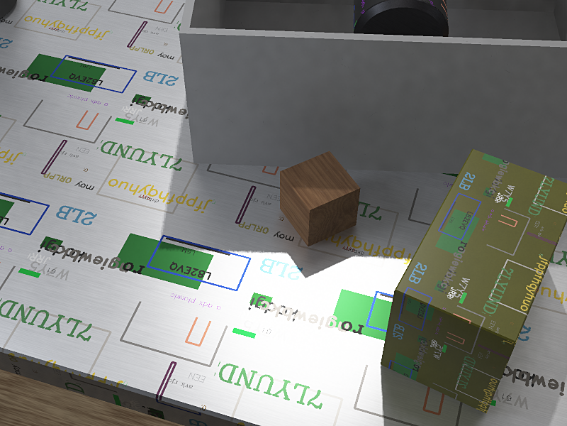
What distance is there between the block near column 319, row 198 and the box near column 475, row 279? No need to be exact.
~131 millimeters
Guess how far the spot at pixel column 181, row 84 is from the lens. No need to be exact.
~680 millimeters
How far back from the lens is the block near column 319, row 198? No need to be exact.
~551 millimeters
For this image, is the box near column 475, row 279 less than 660 millimeters away from the camera? Reply YES or NO.
YES
